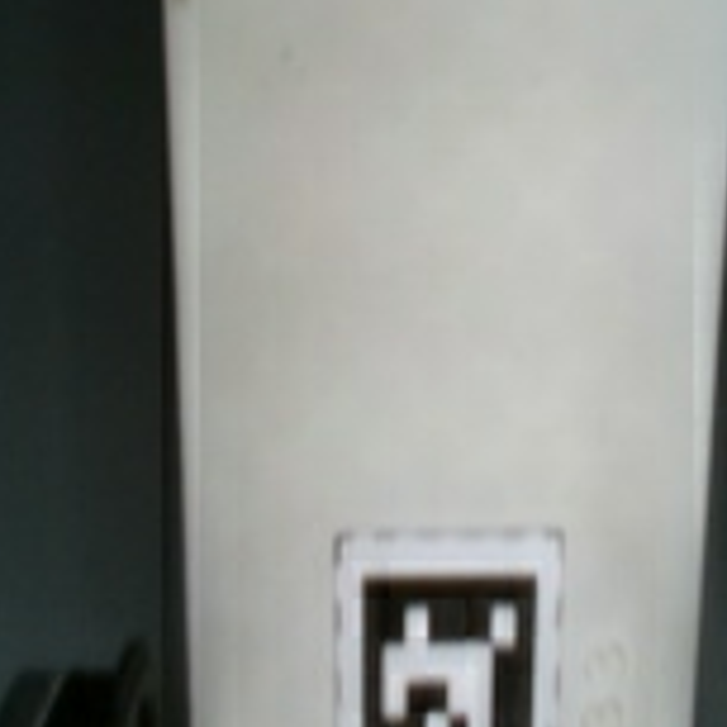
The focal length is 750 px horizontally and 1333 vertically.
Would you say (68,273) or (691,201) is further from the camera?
(68,273)

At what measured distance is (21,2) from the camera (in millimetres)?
108

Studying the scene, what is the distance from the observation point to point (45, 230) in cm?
11.3

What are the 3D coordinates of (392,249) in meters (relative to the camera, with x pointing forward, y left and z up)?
(0.079, -0.003, 0.007)

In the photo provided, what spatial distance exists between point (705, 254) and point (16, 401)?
0.097 meters

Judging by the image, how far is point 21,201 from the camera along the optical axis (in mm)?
112

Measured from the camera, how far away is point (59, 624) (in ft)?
0.401

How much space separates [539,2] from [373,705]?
4.8 cm

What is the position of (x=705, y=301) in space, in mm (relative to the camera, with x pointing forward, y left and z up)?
(79, -37, 4)

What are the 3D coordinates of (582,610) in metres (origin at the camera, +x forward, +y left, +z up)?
(0.085, -0.025, -0.016)

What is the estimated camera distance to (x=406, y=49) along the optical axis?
0.076 m

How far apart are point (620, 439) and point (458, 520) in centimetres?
1.9

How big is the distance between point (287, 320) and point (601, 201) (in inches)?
1.35

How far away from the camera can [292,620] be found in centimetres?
8.6

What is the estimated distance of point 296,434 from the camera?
0.272 feet

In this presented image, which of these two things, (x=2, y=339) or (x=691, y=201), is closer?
(x=691, y=201)

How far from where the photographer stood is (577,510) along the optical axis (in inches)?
3.28

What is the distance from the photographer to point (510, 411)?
0.268 feet

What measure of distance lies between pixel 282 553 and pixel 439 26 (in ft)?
0.120

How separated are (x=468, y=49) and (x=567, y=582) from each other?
36mm
